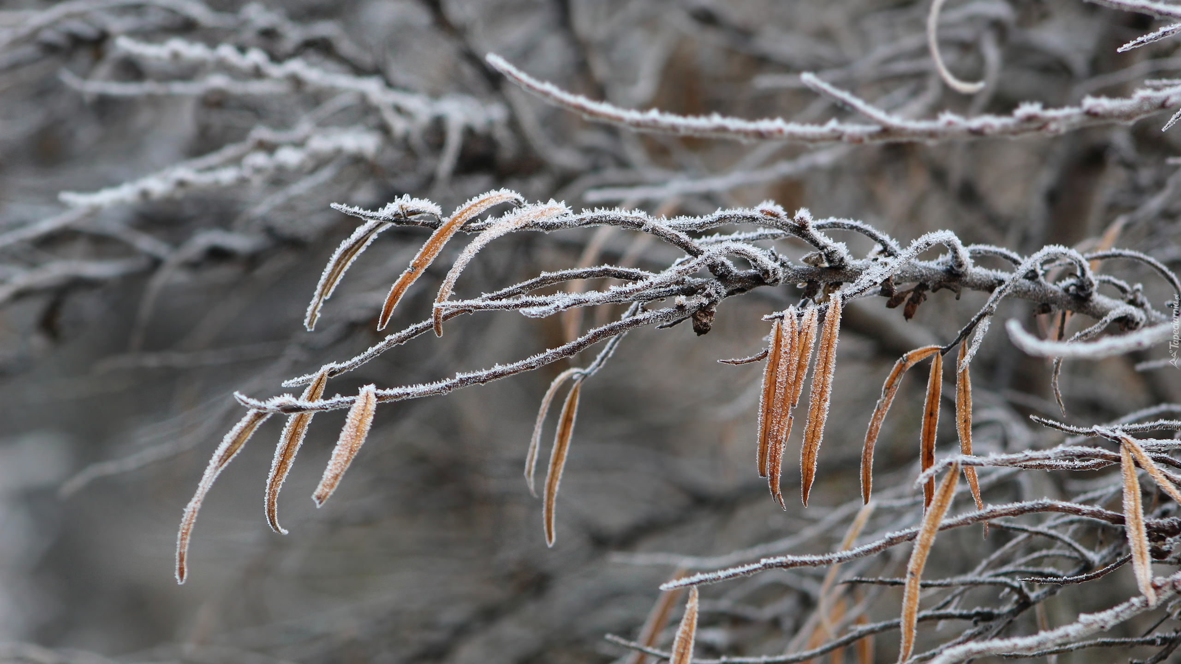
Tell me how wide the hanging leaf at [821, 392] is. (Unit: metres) Approx. 0.005m.
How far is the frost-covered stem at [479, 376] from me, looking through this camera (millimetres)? Approx. 186mm.
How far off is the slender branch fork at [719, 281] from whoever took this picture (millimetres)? Approx. 199mm.
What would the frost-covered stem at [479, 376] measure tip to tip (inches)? Approx. 4.1in.
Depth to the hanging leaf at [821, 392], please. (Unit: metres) Approx. 0.206m.
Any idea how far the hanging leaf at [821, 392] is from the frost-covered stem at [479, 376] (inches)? Approx. 3.3in.
